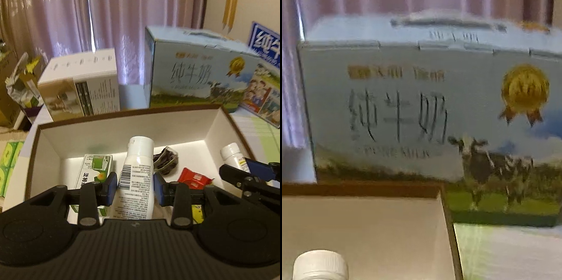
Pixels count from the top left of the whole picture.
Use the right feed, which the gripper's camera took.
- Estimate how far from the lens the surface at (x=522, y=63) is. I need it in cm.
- 33.0 cm
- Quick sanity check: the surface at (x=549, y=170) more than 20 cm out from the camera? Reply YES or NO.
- YES
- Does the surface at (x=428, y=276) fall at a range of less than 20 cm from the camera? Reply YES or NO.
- NO
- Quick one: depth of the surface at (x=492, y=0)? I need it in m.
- 1.185 m
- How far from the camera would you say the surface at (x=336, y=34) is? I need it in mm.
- 343 mm
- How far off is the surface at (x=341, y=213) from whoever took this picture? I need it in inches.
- 11.7 in
